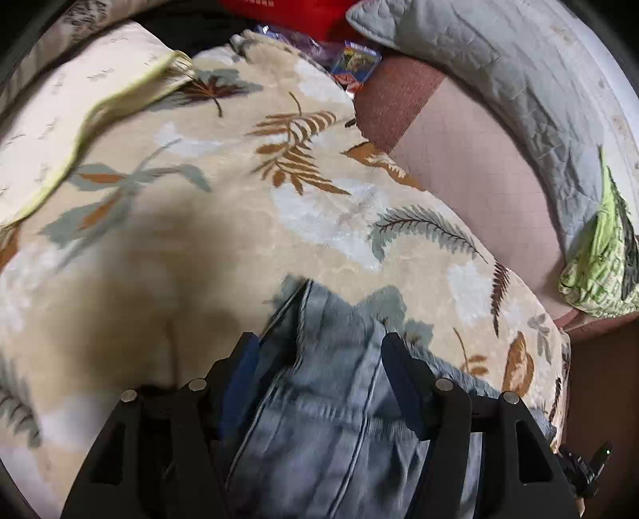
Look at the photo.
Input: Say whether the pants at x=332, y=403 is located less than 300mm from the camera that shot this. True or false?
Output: true
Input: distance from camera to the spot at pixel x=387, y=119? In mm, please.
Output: 325mm
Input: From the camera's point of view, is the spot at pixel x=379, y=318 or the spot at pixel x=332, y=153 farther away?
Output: the spot at pixel x=332, y=153
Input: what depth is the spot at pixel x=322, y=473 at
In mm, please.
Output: 106mm
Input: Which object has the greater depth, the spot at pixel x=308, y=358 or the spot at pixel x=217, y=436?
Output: the spot at pixel x=308, y=358
